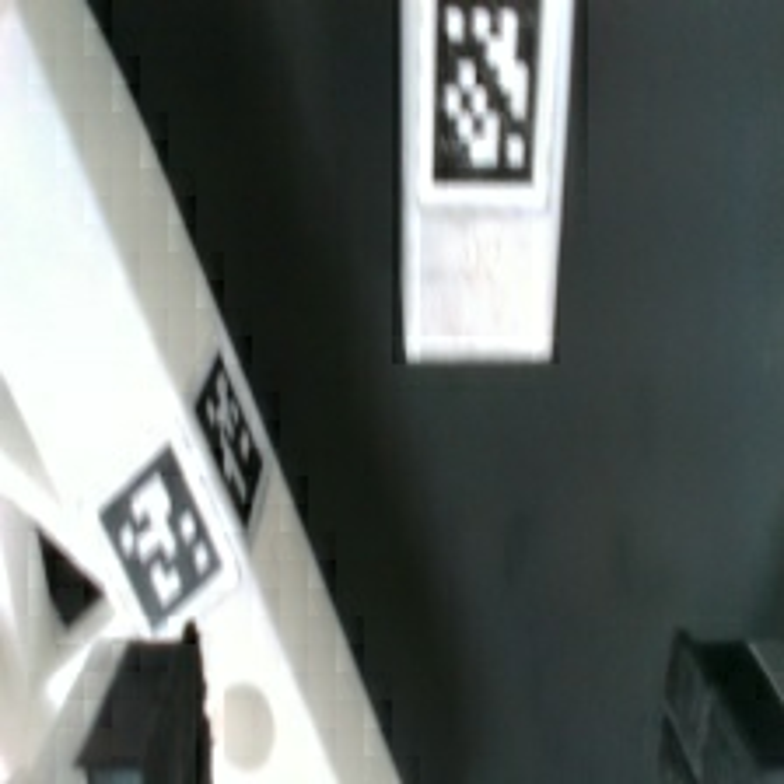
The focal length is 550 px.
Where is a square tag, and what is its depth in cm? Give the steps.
Position in the image: (159, 537)
Opposite edges: (121, 556), (201, 521)
Size in pixels = √((201 − 121)² + (556 − 521)²) = 87 px
Physical size ≈ 1.8 cm
Depth = focal length × physical size ÷ size in pixels = 550 × 1.8 ÷ 87 = 11.4 cm
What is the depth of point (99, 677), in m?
0.074
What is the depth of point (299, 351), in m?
0.146
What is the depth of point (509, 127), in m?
0.105
